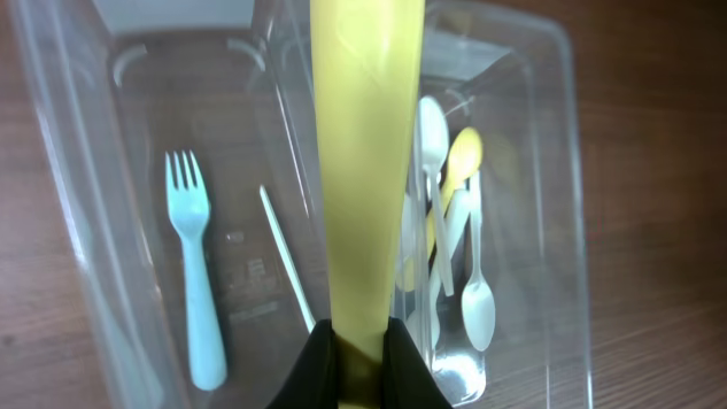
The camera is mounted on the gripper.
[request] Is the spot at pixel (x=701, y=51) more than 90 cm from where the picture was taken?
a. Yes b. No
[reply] b
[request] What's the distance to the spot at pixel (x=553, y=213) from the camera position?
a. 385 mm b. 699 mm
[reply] a
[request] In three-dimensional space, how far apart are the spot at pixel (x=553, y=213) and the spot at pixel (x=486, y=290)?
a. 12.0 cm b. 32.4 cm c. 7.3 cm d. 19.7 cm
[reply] a
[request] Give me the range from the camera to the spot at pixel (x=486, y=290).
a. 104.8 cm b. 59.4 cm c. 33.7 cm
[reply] c
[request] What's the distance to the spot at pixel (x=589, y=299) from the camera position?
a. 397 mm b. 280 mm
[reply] a
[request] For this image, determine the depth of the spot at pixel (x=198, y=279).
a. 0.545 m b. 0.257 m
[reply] b
